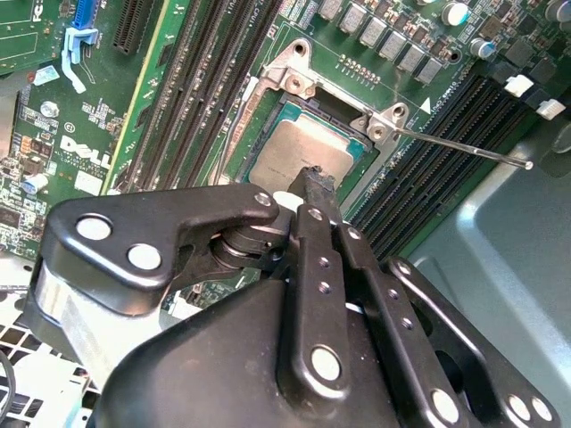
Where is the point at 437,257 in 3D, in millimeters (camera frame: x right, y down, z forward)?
(86, 26, 199)

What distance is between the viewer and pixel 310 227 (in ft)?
0.357

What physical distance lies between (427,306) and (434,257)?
0.337 ft

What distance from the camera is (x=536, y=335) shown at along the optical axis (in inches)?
5.29

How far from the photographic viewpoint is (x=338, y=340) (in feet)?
0.226

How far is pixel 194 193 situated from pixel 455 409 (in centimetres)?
7.7

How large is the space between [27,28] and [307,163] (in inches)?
4.71

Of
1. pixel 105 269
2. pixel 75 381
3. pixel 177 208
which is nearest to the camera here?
pixel 105 269

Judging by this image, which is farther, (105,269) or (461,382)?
(461,382)

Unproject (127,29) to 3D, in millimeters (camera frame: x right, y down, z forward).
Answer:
(-65, -75, 144)

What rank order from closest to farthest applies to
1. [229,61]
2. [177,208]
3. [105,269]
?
[105,269]
[177,208]
[229,61]

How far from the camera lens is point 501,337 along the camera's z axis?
0.145 m

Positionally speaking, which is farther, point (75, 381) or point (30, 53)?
point (75, 381)

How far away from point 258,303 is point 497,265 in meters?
0.137

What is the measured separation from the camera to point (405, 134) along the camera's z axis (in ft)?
0.539

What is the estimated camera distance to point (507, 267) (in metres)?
0.160

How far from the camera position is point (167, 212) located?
0.277 feet

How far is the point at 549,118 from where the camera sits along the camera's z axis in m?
0.152

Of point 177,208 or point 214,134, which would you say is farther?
point 214,134

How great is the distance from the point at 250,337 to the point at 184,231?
0.031 meters

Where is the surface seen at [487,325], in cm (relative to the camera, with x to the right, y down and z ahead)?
(8.9, 4.9, 15.3)

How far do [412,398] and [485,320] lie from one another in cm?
11.0

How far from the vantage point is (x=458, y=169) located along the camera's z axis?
0.611 feet
